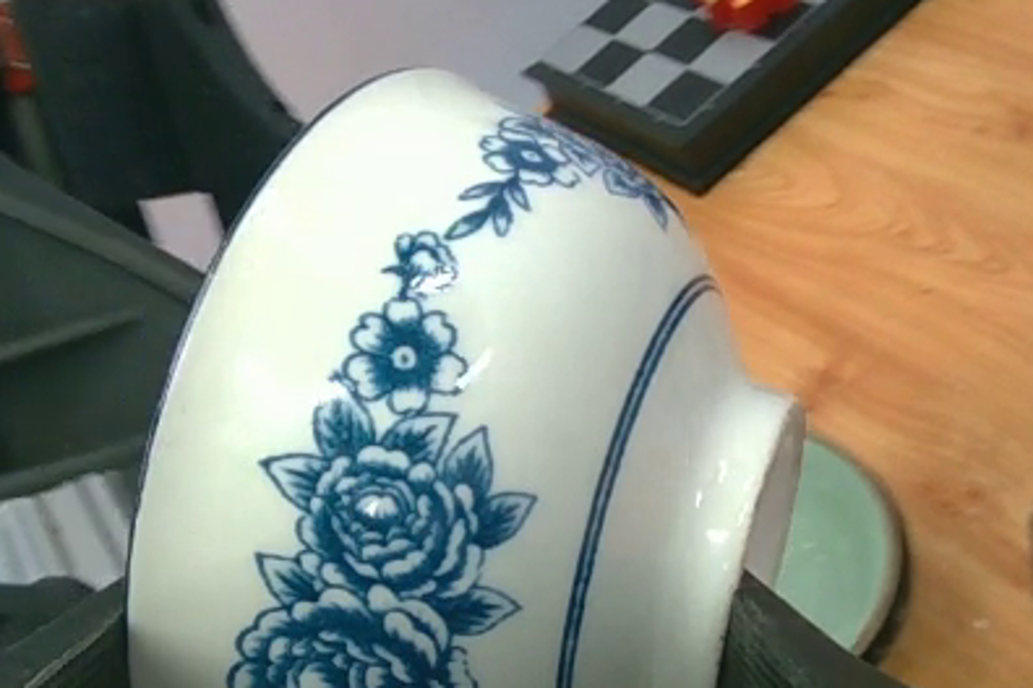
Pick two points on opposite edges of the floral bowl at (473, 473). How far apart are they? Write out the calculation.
Real size ≈ 6.5 cm
Edge pixels: (166, 396), (721, 630)
Size in the image = √((721 − 166)² + (630 − 396)²) = 602 px
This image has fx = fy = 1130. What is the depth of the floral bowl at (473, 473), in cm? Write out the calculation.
Distance = focal length × real size / size in the image = 1130 × 6.5 / 602 = 12.2 cm
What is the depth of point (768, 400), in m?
0.134
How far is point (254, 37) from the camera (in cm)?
68.3
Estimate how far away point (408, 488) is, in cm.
11.1
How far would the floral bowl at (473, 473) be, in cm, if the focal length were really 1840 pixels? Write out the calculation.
Distance = focal length × real size / size in the image = 1840 × 6.5 / 602 = 19.9 cm
